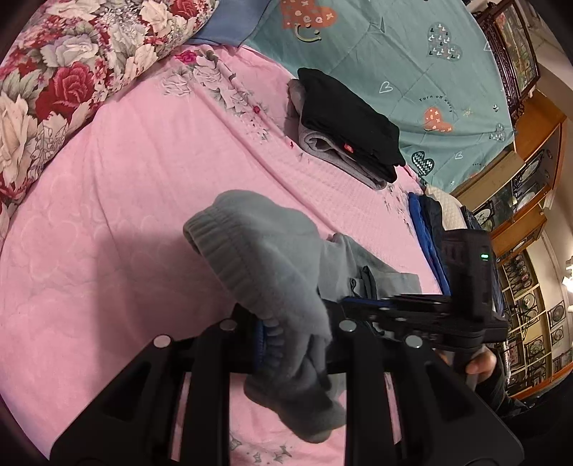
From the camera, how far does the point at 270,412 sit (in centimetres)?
12.5

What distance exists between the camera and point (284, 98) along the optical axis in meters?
0.418

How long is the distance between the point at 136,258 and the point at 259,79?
44.4cm

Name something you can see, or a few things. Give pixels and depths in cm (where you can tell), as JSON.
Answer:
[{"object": "pink bedsheet", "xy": [125, 186], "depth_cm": 16.5}, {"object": "floral bolster", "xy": [61, 75]}, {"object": "teal quilt", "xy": [394, 54], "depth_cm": 43.6}]

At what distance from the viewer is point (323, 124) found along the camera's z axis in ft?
1.036

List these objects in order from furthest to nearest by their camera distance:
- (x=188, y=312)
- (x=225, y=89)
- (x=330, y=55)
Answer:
1. (x=330, y=55)
2. (x=225, y=89)
3. (x=188, y=312)

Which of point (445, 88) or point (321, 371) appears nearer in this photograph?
point (321, 371)

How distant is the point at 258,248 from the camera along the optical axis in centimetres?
9.1

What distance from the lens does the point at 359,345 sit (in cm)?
7.2

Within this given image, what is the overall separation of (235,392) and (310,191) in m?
0.284

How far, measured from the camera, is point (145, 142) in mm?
199

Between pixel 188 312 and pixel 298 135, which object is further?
pixel 298 135

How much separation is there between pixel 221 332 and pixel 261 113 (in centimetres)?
35.9

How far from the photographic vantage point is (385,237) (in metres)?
0.412

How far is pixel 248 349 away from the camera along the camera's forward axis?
0.074m

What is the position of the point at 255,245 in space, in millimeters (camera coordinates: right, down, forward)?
(-13, 7, 92)

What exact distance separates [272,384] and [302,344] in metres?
0.026

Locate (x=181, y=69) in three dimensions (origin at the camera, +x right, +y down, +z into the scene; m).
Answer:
(-0.185, -0.279, 0.279)
